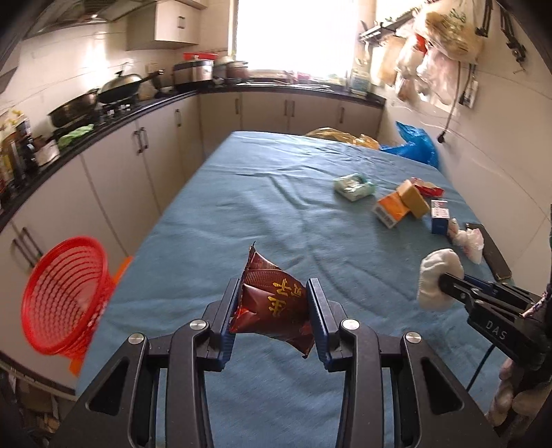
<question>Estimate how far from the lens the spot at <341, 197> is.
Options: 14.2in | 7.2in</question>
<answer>14.2in</answer>
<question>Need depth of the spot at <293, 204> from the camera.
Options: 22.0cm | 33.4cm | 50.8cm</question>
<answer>33.4cm</answer>
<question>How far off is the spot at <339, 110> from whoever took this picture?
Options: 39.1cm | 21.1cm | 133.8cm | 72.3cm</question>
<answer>133.8cm</answer>
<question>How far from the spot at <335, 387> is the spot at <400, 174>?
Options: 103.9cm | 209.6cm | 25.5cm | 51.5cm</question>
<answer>51.5cm</answer>
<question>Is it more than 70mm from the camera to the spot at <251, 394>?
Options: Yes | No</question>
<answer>Yes</answer>
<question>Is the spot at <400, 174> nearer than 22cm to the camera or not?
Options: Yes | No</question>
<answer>No</answer>
